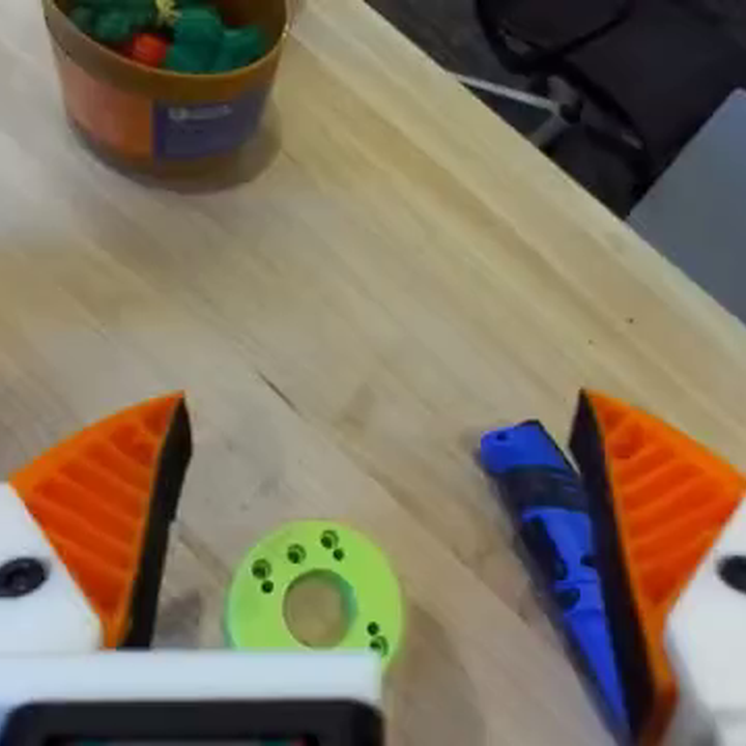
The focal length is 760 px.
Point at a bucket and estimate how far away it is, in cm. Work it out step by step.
Location: (164, 121)
Edge pixels: (63, 88), (270, 88)
Apparent size = 270 − 63 = 207 px
Actual size ≈ 11.9 cm
Depth = focal length × actual size ÷ apparent size = 760 × 11.9 ÷ 207 = 43.7 cm
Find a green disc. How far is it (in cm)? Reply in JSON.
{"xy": [311, 548], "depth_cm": 38.3}
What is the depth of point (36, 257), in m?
0.437
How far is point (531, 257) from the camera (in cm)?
55.5
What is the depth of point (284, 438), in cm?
43.1
